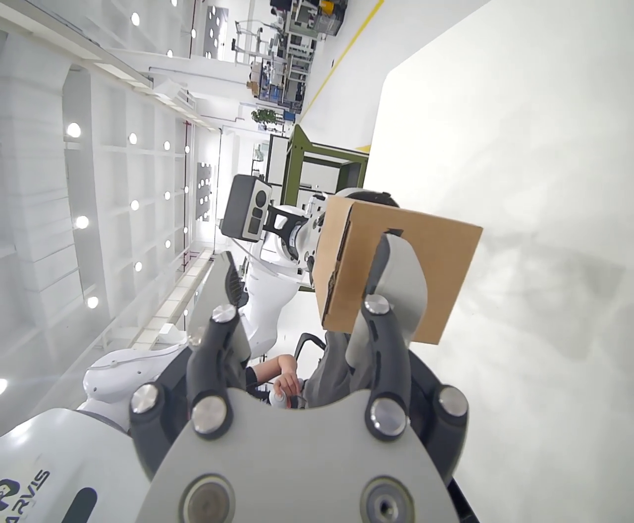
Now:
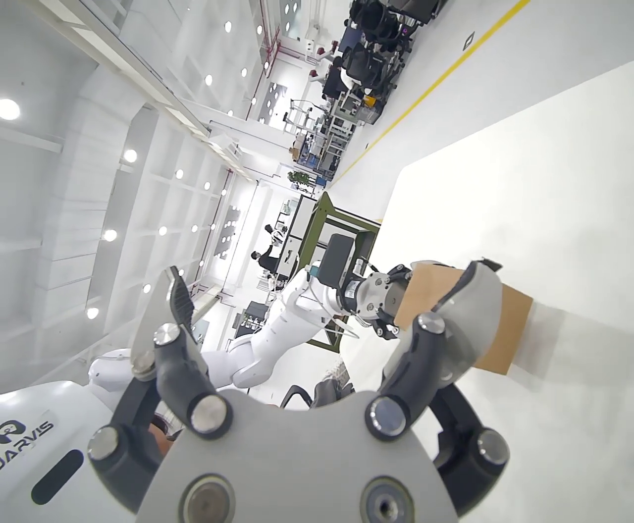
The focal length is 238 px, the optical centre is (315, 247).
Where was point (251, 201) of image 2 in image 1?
[219, 153]
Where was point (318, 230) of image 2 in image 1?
[297, 171]
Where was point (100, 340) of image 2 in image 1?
[110, 325]
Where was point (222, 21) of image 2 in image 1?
out of view
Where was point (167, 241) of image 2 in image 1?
[143, 215]
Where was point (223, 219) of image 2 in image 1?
[194, 179]
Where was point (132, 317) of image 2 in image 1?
[133, 298]
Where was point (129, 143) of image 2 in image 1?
[67, 116]
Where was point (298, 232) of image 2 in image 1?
[277, 178]
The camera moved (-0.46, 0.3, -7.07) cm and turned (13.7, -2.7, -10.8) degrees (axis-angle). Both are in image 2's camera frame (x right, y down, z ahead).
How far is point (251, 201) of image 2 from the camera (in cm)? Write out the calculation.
Same point in image 1: (219, 153)
Lens distortion: small
With the camera's turn undone = (219, 153) rotated by (-13.7, 2.7, 10.8) degrees = (250, 201)
Disparity in x = 250 − 251 = -1 px, too small to triangulate
Depth ≈ 515.1 cm
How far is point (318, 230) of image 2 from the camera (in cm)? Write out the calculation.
Same point in image 1: (297, 171)
Lens distortion: small
With the camera's turn undone = (297, 171) rotated by (-13.7, 2.7, 10.8) degrees = (317, 229)
Disparity in x = 317 − 318 = -1 px, too small to triangulate
Depth ≈ 102.9 cm
